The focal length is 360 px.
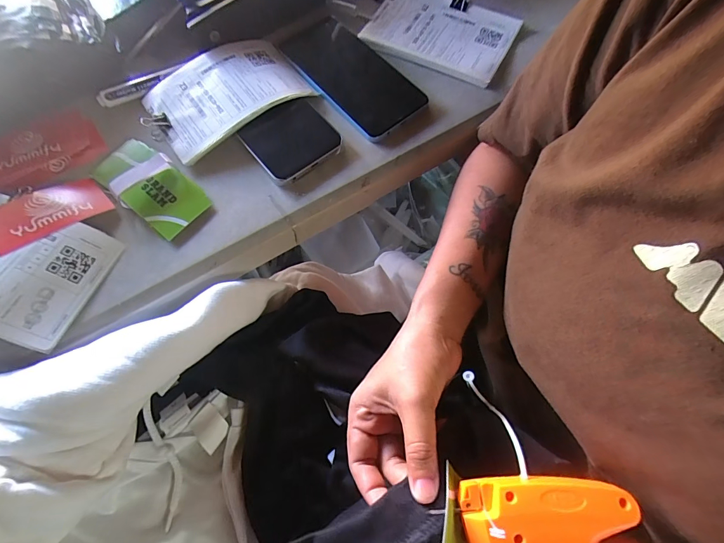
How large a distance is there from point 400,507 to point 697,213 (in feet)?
0.74

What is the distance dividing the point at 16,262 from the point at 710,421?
1.471 feet

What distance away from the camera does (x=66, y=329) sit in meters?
0.28

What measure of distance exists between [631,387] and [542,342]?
0.177 ft

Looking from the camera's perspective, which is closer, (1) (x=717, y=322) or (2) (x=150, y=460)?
(1) (x=717, y=322)

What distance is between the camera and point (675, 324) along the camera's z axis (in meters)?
0.18

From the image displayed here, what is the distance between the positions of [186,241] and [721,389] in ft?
1.16

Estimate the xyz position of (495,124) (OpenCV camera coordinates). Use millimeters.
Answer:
(118, -131, 321)

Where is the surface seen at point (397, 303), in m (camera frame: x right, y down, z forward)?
(0.040, 0.037, 0.412)

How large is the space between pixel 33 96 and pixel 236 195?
0.666 ft

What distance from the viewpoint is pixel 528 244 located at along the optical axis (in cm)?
25.3

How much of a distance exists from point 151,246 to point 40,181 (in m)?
0.14

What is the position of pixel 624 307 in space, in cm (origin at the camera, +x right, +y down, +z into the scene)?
(14.1, 1.9, 19.5)

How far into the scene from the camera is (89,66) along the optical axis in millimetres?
329

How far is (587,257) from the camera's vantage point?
211mm

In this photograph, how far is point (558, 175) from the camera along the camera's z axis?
8.96 inches

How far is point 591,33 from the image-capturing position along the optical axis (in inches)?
8.30

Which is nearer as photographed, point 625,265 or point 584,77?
point 625,265

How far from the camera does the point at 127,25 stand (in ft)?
1.20

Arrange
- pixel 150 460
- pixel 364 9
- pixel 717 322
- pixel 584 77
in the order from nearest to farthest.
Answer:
pixel 717 322 → pixel 584 77 → pixel 150 460 → pixel 364 9

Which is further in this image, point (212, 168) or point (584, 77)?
point (212, 168)

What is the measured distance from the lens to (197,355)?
0.964ft

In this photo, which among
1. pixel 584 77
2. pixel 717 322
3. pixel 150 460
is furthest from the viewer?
pixel 150 460
